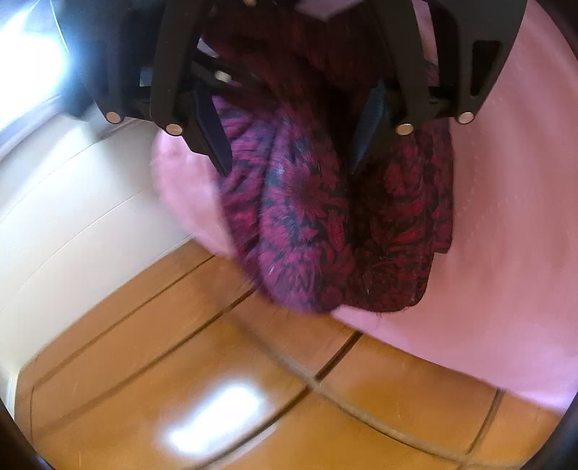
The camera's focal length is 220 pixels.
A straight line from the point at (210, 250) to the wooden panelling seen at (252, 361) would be 68.9 cm long.
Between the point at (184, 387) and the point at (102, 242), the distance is 94.7 cm.
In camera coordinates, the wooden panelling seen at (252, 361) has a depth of 49.6 cm.
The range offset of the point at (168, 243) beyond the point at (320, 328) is 62.3 cm.
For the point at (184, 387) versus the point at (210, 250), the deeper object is the point at (210, 250).
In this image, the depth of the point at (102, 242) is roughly 90.3 cm.
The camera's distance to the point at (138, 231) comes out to 104.4 cm.
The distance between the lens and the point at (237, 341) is 56.5 cm.
